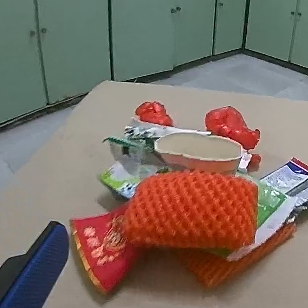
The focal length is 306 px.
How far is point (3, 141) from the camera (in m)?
1.293
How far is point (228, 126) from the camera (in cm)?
45.5
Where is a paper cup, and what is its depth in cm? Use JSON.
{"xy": [197, 152], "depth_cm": 28.4}
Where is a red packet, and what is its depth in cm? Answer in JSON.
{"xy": [102, 249], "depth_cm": 26.9}
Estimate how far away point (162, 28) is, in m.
1.856
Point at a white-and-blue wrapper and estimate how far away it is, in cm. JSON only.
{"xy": [301, 184], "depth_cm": 36.0}
